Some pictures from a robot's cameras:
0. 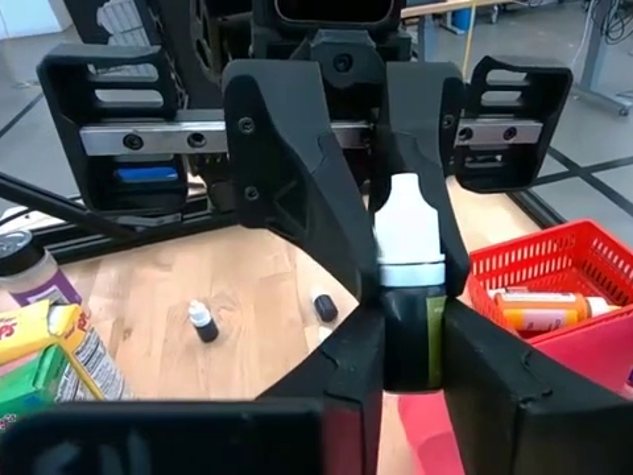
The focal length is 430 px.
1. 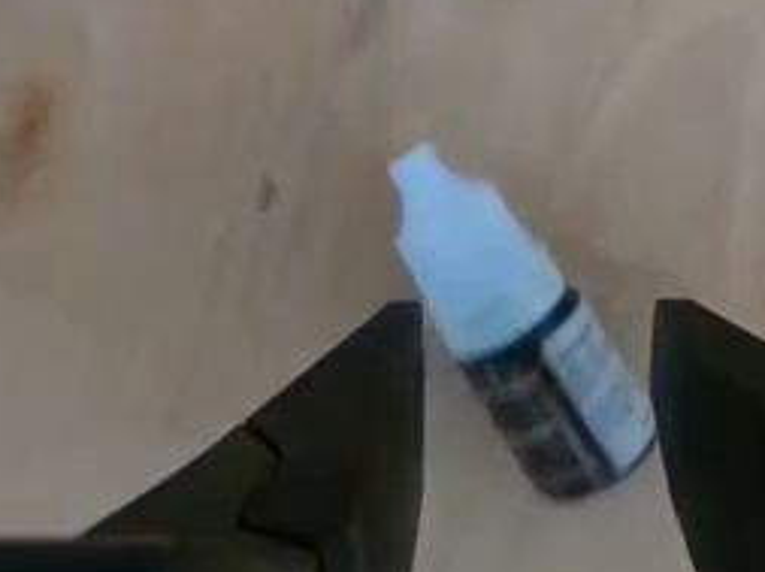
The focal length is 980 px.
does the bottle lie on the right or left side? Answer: right
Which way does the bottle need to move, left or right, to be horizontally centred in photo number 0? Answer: left
